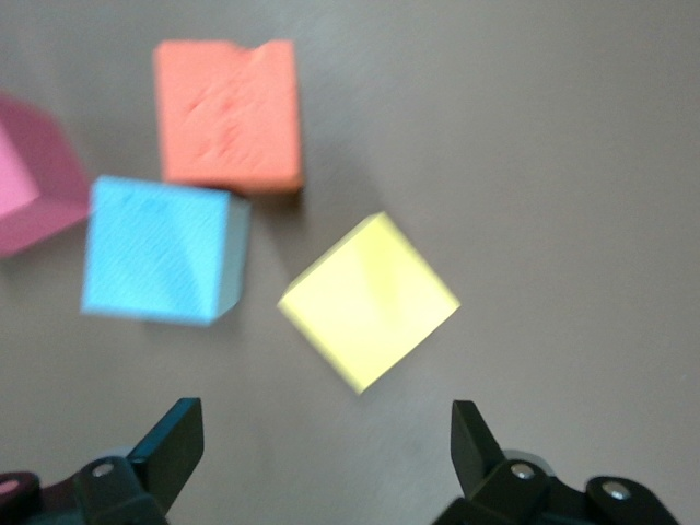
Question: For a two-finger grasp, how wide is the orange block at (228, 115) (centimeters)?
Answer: 6.4 centimeters

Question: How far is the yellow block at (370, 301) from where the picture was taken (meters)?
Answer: 0.202 meters

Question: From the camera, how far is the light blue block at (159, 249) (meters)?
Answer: 0.194 meters

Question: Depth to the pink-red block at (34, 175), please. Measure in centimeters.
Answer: 19.4 centimeters

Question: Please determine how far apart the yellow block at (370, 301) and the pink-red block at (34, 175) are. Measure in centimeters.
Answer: 16.6 centimeters

